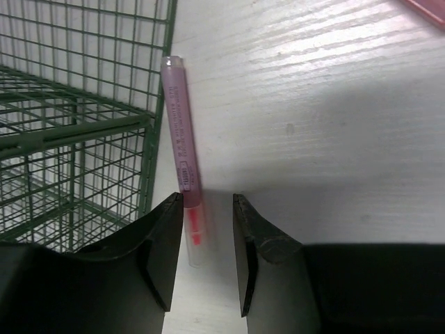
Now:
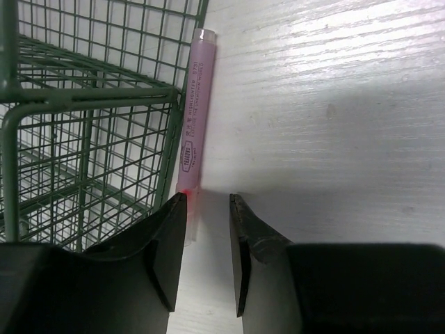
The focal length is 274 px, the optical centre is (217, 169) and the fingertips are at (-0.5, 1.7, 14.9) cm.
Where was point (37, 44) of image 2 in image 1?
[19, 75]
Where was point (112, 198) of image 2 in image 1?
[99, 217]
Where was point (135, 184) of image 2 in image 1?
[120, 202]
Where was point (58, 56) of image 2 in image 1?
[40, 86]
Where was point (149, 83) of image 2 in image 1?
[123, 111]
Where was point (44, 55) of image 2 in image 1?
[28, 87]
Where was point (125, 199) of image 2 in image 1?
[111, 217]
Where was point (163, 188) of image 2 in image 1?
[145, 205]
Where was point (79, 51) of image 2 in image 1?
[59, 81]
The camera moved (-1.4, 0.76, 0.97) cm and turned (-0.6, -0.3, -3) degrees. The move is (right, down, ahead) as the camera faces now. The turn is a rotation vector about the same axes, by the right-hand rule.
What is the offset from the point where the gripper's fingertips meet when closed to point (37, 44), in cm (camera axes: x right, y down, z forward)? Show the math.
Same point in image 1: (19, 75)
Lens distortion: small
Corrected for the turn = (19, 75) rotated by (0.6, 0.3, 3) degrees = (26, 62)
Shift in y = 62 − 44 = 18 px
Pixels from centre = 62 − 169 = -107 px
Depth = (focal length × move down − pixels from centre × move ahead) / shift = (274 × 0.76 − (-107) × 0.97) / 18 = (208.24 − (-103.79)) / 18 = 312.03 / 18 = 17.3 cm
Right of the camera ≈ -11.5 cm
Down from the camera ≈ -8.0 cm
From the fingertips = (right, down, depth) − fingertips = (-11.5, -8.0, 17.3) − (-0.5, 1.7, 14.9) = (-11.0, -9.7, 2.4) cm
Between the fingers? no
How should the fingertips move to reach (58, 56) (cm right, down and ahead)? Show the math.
Same point in image 1: (40, 86)
Lens distortion: small
Corrected for the turn = (40, 86) rotated by (0.6, 0.3, 3) degrees = (46, 74)
Shift in y = 74 − 56 = 18 px
Pixels from centre = 74 − 169 = -95 px
Depth = (focal length × move down − pixels from centre × move ahead) / shift = (274 × 0.76 − (-95) × 0.97) / 18 = (208.24 − (-92.15)) / 18 = 300.39 / 18 = 16.7 cm
Right of the camera ≈ -9.8 cm
Down from the camera ≈ -7.0 cm
From the fingertips = (right, down, depth) − fingertips = (-9.8, -7.0, 16.7) − (-0.5, 1.7, 14.9) = (-9.3, -8.7, 1.8) cm
Between the fingers? no
